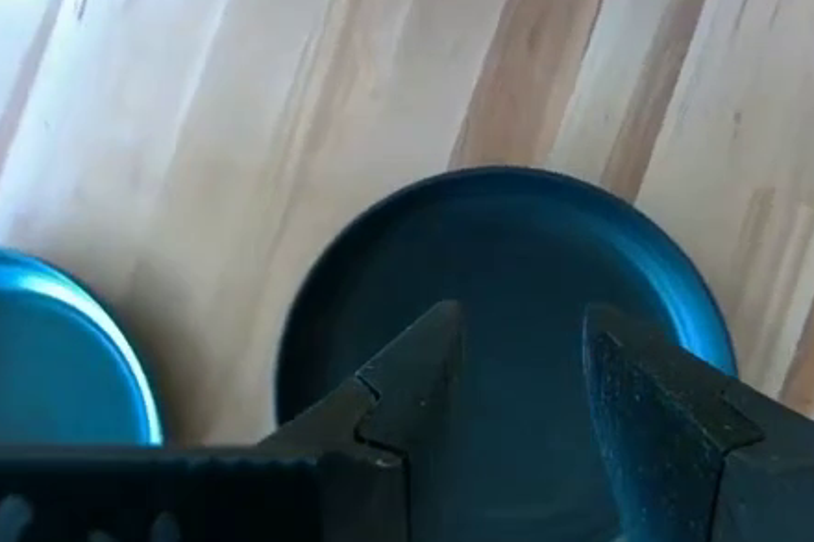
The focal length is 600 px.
- How much must you move, and which ways, to put your fingers on the grey-blue plate at [10, 361], in cm? Use a full sentence.
- Measured from the fingertips in the gripper frame, the grey-blue plate at [10, 361] lies 24.4 cm left, 11.0 cm down and 15.8 cm forward.
- Give me the range from the camera to the black plate at [505, 239]. Report lengths in cm. Use a full sentence.
- Measured from the camera, the black plate at [505, 239] is 27.4 cm away.
